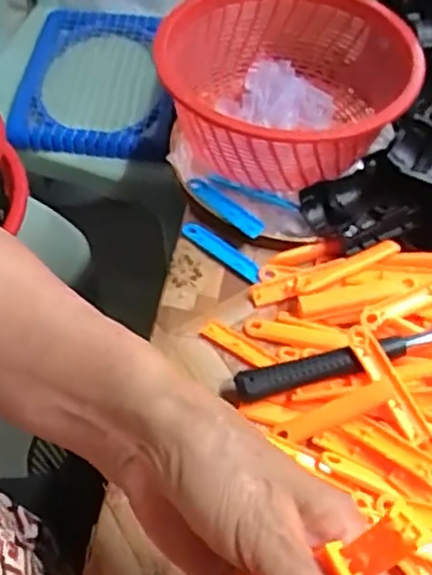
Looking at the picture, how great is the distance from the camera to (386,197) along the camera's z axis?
1.521ft

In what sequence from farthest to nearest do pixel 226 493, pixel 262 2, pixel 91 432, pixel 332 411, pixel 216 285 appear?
1. pixel 262 2
2. pixel 216 285
3. pixel 332 411
4. pixel 91 432
5. pixel 226 493

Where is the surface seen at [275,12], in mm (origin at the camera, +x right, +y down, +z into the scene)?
(46, -215, 550)

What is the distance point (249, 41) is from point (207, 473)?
43.8 centimetres

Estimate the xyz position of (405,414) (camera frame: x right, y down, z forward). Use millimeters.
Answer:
(110, 75, 371)

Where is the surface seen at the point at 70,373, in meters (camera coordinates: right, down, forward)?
(-0.065, 0.039, 0.282)

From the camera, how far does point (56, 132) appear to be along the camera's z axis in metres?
0.953

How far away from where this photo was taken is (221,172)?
49.4 centimetres

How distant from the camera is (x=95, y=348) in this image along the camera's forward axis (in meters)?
0.283

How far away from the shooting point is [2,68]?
130.2 cm

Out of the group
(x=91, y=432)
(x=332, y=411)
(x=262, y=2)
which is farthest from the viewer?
(x=262, y=2)

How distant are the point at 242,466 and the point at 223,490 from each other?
13mm

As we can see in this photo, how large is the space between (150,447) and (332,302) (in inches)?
8.28

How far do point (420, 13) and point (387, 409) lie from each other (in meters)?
0.344

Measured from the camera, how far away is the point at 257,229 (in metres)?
0.462

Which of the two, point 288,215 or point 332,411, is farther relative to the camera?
point 288,215

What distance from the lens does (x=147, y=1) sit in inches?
46.15

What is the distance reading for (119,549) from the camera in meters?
0.329

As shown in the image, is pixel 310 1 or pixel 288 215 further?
pixel 310 1

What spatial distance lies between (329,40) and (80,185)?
1.650 ft

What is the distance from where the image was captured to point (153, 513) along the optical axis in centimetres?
26.2

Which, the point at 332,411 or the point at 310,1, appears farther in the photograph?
the point at 310,1

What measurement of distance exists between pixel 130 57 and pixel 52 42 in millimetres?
133
